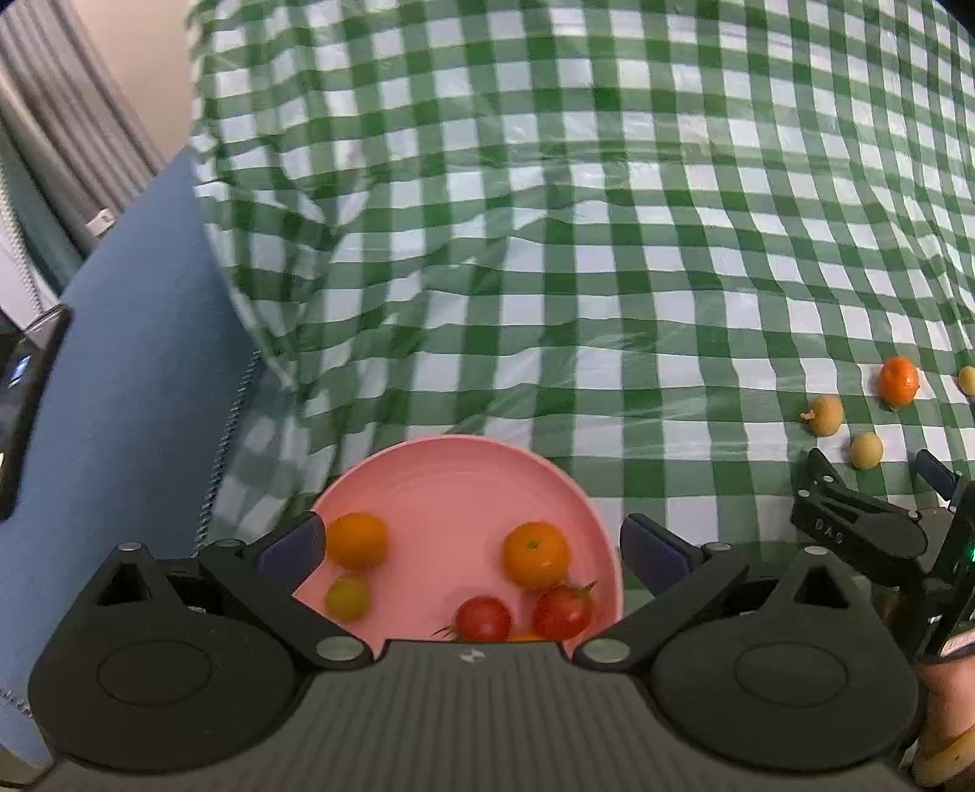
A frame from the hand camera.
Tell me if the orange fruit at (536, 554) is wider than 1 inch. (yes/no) yes
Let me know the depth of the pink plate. 11 inches
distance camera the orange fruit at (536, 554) 9 inches
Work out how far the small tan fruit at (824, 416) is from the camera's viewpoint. 10 inches
